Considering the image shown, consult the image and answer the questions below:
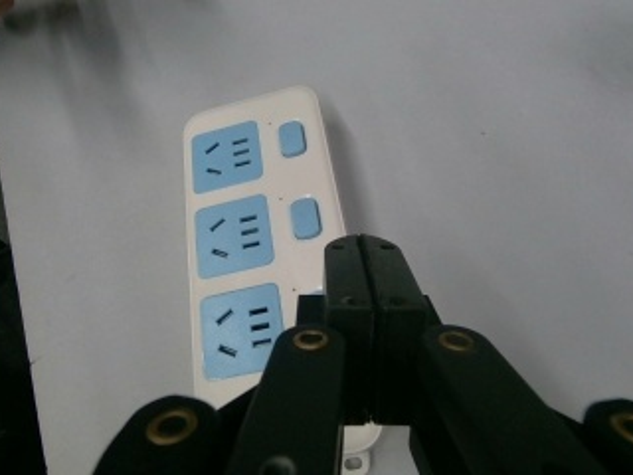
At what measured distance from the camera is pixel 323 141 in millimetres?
198

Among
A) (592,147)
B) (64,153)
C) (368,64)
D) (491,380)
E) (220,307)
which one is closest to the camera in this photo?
(491,380)

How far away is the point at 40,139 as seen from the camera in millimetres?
277

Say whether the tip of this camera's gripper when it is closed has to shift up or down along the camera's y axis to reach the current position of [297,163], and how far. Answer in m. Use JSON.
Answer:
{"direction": "up", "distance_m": 0.040}

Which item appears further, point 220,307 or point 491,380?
point 220,307

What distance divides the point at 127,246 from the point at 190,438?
201 mm

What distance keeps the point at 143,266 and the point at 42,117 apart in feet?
0.475

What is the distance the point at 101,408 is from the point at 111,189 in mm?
121

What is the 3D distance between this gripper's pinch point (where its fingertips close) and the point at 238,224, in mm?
89

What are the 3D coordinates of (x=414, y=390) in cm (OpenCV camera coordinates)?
(1.7, 2.6, 7.3)

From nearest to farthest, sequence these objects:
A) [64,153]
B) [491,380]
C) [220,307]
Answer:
[491,380], [220,307], [64,153]

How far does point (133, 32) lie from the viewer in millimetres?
300

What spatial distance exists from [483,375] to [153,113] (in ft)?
0.850

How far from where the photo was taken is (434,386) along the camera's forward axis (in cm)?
6.4

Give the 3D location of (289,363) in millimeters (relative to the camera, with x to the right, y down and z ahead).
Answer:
(-4, 19, 64)

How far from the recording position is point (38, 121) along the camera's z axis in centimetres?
28.4

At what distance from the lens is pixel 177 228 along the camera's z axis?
9.09 inches

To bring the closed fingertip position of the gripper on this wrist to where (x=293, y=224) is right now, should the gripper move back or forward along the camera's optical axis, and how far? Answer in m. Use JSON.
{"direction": "forward", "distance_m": 0.071}

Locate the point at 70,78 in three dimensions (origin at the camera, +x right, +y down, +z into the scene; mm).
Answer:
(-171, -110, 295)

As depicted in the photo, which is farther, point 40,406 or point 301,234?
point 40,406

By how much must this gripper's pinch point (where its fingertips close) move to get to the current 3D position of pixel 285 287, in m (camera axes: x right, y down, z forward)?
(-0.021, 0.014, 0.062)

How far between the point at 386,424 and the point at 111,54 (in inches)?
12.36

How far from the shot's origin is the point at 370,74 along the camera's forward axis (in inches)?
9.64

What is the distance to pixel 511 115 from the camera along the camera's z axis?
217mm

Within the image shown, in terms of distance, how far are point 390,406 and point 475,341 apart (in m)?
0.019

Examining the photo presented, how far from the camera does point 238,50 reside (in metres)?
0.273
